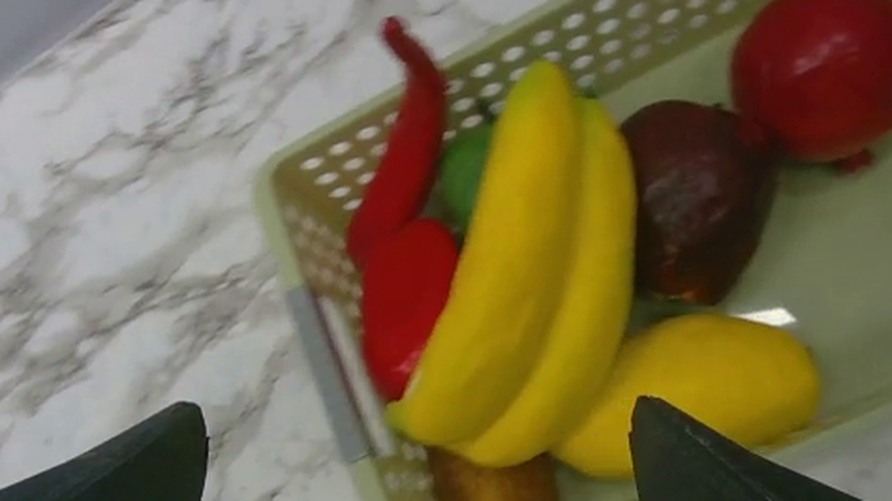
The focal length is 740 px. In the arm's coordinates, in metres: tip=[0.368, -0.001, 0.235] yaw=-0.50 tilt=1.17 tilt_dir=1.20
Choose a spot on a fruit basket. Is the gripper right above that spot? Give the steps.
Fruit basket: pixel (594, 27)
Where the gripper would land: (552, 476)
Offset right in the picture ≈ 0.033 m
Offset up in the picture ≈ 0.198 m
Picture right, in the arm's axes = (cos(yaw), sin(yaw)) = (cos(-0.50), sin(-0.50)) = (0.878, -0.479)
Picture up, in the arm's axes = (-sin(yaw), cos(yaw)) = (0.479, 0.878)
Move = offset right · picture right + offset up · picture up = 0.033 · (0.878, -0.479) + 0.198 · (0.479, 0.878) = (0.124, 0.158) m
Goal = tip + move = (0.368, -0.001) + (0.124, 0.158) = (0.492, 0.157) m
Length of the move = √(0.124² + 0.158²) = 0.201 m
Lined up (within 0.02 m)? 0.201 ≥ 0.02, so no
